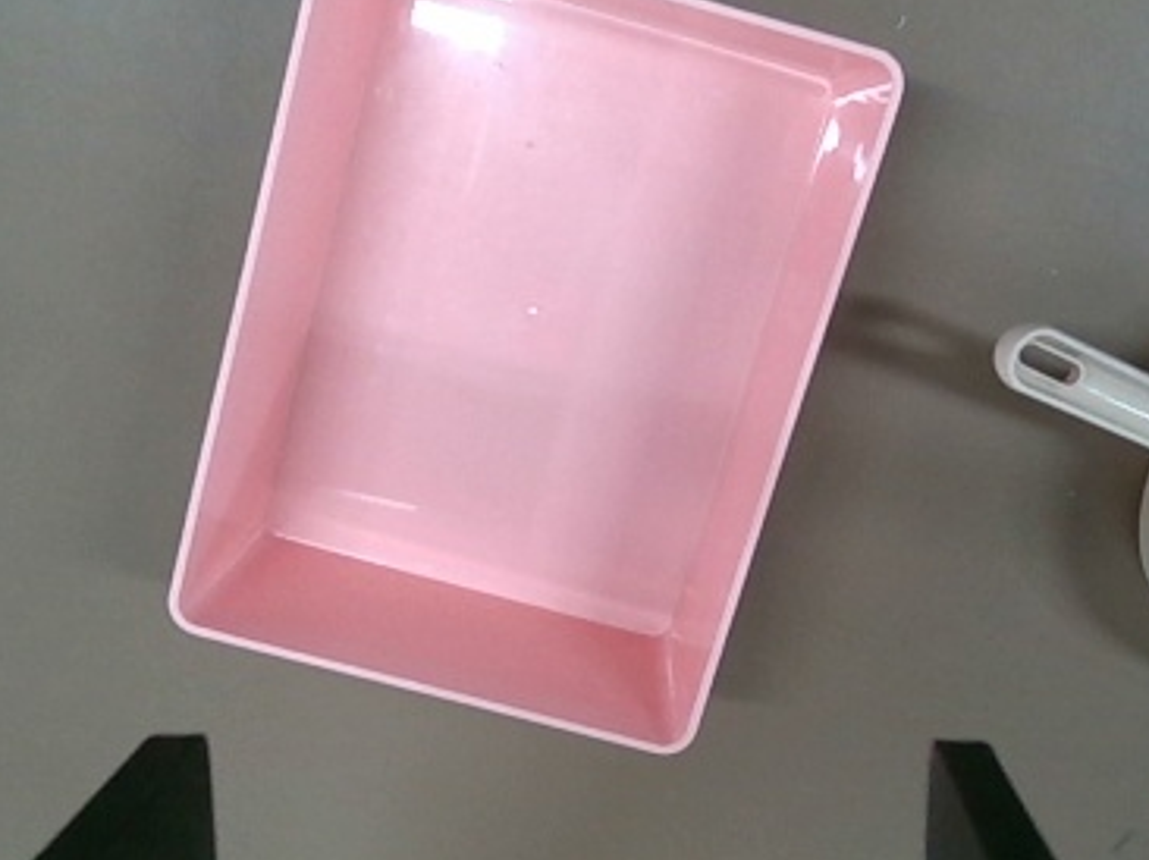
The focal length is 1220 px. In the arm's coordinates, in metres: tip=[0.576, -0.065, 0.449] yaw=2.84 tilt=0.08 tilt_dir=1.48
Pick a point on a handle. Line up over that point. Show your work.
Handle: at (1094, 387)
Where the gripper would land: (612, 328)
Gap right in the image ≈ 0.216 m
Gap up in the image ≈ -0.020 m
Image right, in the arm's axes = (cos(yaw), sin(yaw)) = (cos(2.84), sin(2.84)) = (-0.955, 0.297)
Image up, in the arm's axes = (-sin(yaw), cos(yaw)) = (-0.297, -0.955)
Move = gap right · image right + gap up · image up = 0.216 · (-0.955, 0.297) + (-0.020) · (-0.297, -0.955) = (-0.200, 0.083) m
Goal = tip + move = (0.576, -0.065) + (-0.200, 0.083) = (0.376, 0.018) m
Length of the move = √((-0.200)² + 0.083²) = 0.217 m
Lined up to begin with (within 0.02 m)? 0.217 ≥ 0.02, so no
